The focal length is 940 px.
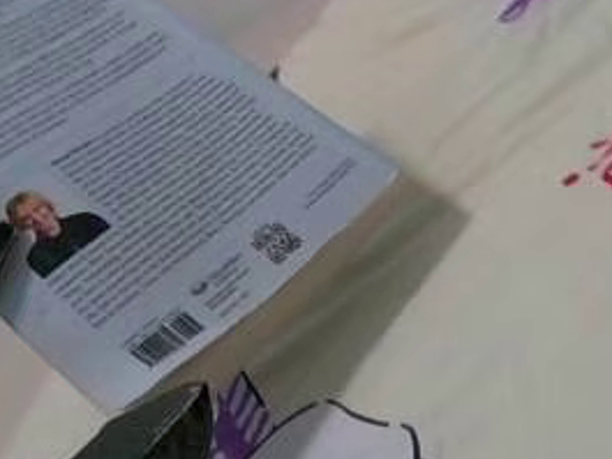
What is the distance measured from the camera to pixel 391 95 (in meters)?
0.48

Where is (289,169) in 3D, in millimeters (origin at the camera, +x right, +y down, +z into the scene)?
(-6, -24, 390)

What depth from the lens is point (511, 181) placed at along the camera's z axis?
357 millimetres

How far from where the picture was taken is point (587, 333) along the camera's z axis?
26.4cm

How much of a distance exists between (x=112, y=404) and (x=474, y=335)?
0.12m

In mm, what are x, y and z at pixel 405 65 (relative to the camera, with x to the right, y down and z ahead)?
(53, -87, 504)

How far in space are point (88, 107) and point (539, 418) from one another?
0.24 metres

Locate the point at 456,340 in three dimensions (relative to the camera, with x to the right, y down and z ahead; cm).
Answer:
(4.9, 3.6, 30.0)

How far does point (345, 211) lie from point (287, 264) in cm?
3.5

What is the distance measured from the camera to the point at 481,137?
1.314 feet

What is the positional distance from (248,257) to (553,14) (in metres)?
0.20

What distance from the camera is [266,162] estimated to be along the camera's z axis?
0.39 metres

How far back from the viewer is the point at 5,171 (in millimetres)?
377

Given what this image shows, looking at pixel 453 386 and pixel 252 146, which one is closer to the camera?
pixel 453 386

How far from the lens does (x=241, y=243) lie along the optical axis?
0.36 m

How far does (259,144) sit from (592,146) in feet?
0.45

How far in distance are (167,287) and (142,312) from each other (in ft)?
0.05

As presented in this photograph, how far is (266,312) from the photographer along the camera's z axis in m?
0.41

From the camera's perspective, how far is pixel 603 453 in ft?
0.75
